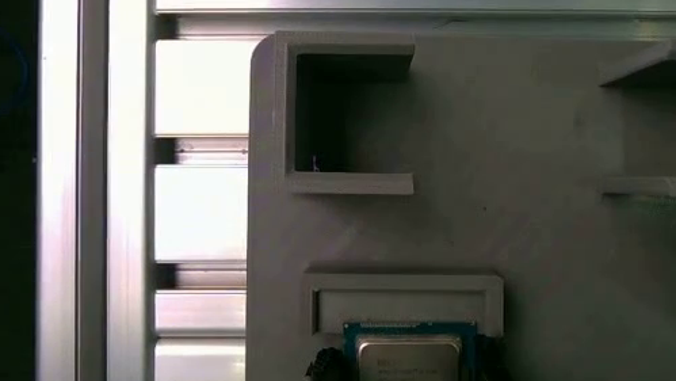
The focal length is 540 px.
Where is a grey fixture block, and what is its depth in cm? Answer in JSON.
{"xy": [328, 69], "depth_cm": 14.7}
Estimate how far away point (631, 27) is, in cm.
17.6
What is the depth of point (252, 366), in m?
0.160
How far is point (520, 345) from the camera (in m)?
0.165
